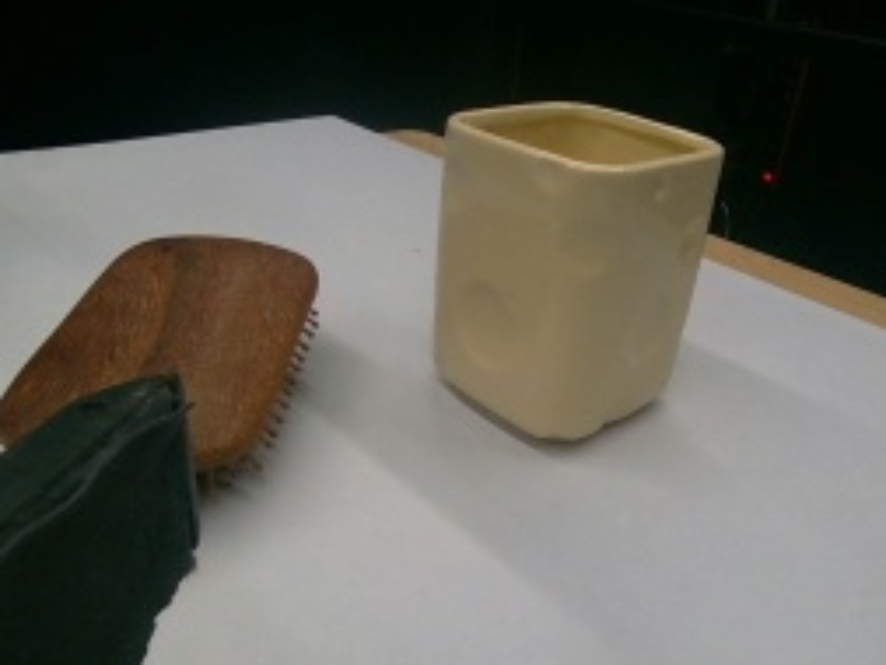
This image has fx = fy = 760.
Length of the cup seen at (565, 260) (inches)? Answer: 5.4 in
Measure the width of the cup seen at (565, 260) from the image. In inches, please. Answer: 3.8 in
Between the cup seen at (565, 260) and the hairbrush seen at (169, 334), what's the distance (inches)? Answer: 5.2 in
